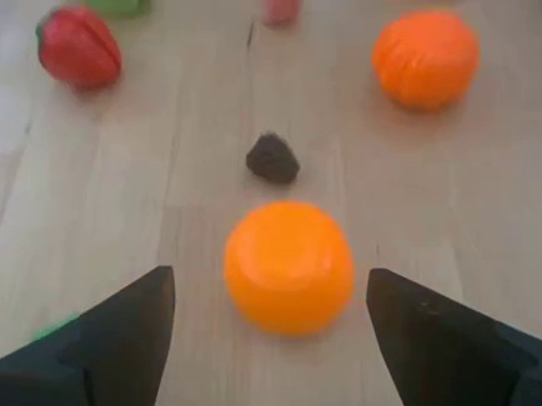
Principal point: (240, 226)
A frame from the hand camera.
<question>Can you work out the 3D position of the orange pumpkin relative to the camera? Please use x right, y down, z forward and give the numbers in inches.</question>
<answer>(3.6, -3.1, 7.7)</answer>
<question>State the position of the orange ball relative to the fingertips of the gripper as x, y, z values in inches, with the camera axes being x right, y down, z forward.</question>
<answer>(0.3, -0.1, 1.4)</answer>
